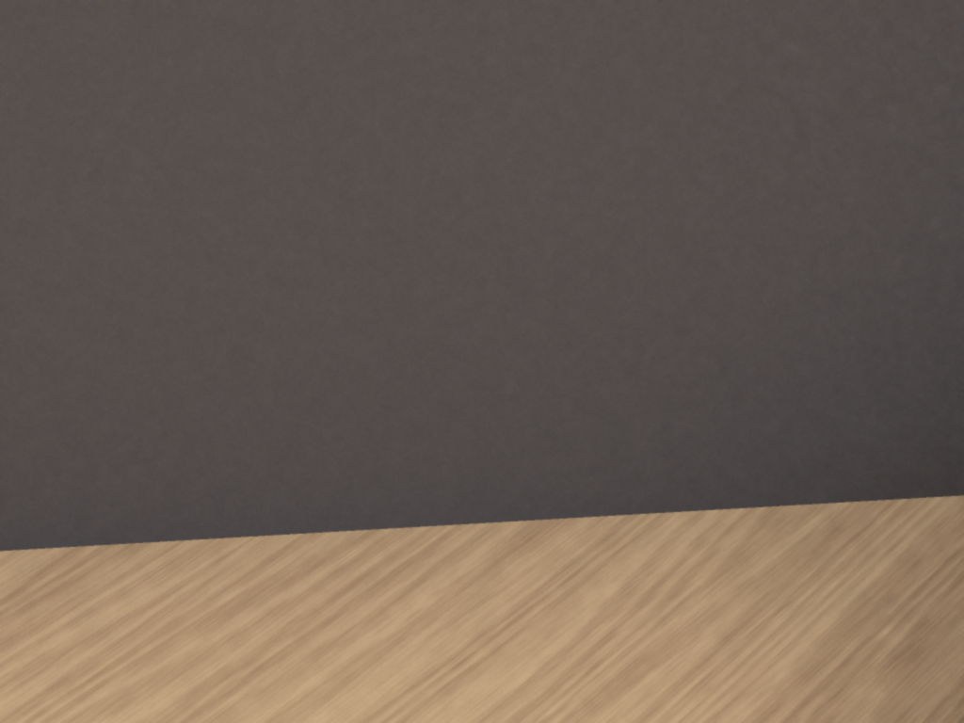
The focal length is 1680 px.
What's the distance from my viewpoint to pixel x=647, y=126 (mm)? A rough figure will do. Answer in JSON. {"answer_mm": 366}
What's the distance from my viewpoint to pixel x=713, y=712 (mm)? A rough figure will do. Answer in JSON. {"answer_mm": 426}
What's the distance from my viewpoint to pixel x=730, y=248 (mm)? A rough figure will do. Answer in JSON. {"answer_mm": 396}
What's the distance from my viewpoint to pixel x=223, y=25 (mm)? A rough figure will do. Answer in JSON. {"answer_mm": 336}
